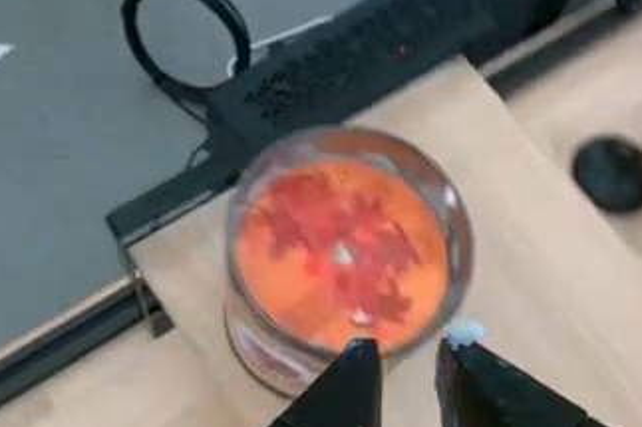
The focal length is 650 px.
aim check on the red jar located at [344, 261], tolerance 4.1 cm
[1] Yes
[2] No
[1] Yes
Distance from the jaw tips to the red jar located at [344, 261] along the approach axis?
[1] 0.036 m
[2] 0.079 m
[2] 0.079 m
